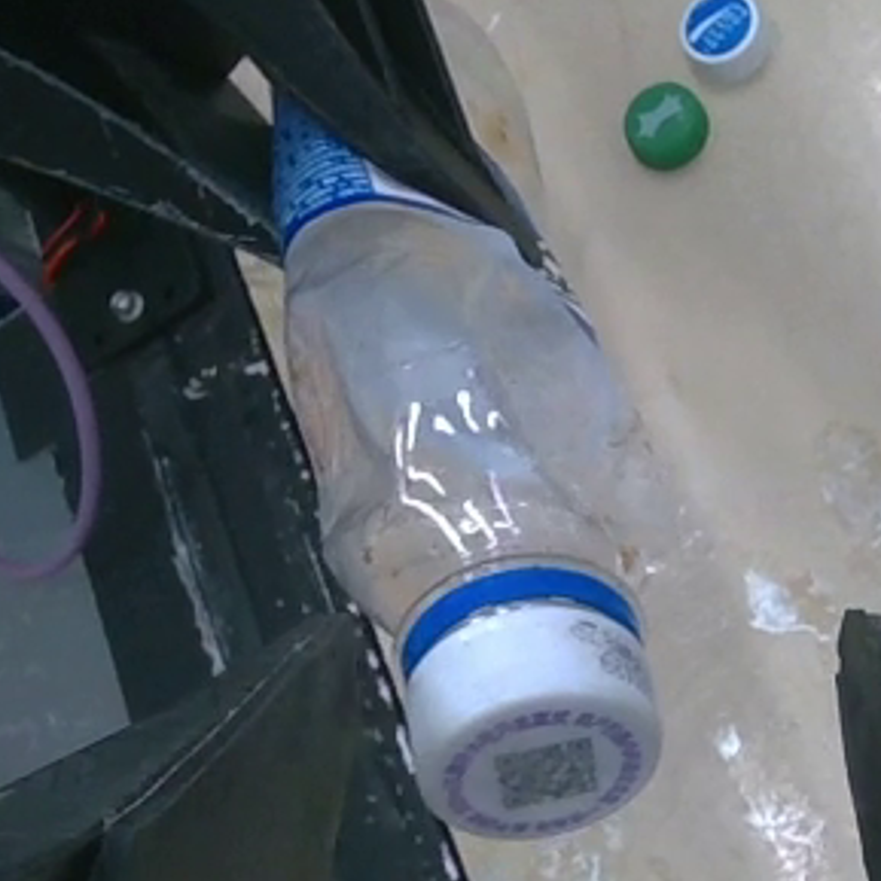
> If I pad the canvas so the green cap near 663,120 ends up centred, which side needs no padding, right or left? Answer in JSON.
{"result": "left"}
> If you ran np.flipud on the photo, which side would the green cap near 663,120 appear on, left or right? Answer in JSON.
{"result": "right"}
